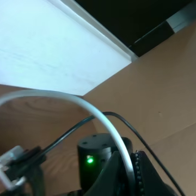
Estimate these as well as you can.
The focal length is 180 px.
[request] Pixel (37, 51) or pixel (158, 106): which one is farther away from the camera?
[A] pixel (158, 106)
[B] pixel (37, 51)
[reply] A
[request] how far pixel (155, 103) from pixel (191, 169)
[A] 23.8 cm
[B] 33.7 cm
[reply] B
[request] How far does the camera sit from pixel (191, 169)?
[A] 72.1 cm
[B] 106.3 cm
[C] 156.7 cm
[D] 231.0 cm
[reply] A
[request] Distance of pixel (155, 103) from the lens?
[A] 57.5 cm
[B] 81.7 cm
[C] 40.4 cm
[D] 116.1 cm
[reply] B
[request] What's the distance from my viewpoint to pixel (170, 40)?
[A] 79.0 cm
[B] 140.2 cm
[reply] A
